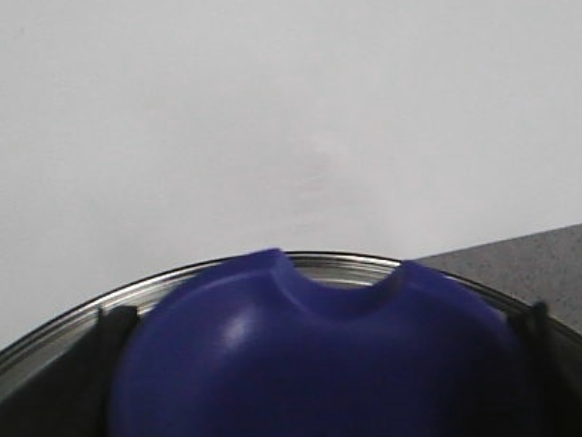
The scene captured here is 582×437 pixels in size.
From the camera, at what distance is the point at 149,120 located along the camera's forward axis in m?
0.38

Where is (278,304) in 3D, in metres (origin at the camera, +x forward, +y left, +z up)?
(0.109, 0.002, -0.013)

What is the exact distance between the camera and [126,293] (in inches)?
6.97

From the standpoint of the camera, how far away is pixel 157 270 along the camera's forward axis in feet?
1.43

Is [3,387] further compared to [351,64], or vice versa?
[351,64]

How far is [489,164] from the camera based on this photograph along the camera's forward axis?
49.2cm

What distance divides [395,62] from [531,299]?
0.18 m

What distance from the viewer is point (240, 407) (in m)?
0.10

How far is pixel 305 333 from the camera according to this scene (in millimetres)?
107

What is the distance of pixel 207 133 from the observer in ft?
1.31

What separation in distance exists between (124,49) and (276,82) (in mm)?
87

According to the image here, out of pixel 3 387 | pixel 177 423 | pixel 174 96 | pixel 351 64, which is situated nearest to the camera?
pixel 177 423

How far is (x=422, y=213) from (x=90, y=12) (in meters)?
0.26

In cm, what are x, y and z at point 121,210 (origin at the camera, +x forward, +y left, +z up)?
(40.5, 9.5, 0.5)

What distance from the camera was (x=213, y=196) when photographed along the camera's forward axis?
42.3 cm

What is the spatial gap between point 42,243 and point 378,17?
8.99 inches

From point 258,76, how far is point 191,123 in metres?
0.05

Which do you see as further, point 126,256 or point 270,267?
point 126,256

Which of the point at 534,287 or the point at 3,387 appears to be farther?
the point at 534,287

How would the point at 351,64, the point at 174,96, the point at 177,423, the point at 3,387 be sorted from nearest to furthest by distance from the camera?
the point at 177,423, the point at 3,387, the point at 174,96, the point at 351,64

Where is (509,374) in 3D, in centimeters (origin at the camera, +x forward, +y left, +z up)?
(9.7, -3.0, -2.1)

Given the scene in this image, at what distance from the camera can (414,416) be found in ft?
0.33
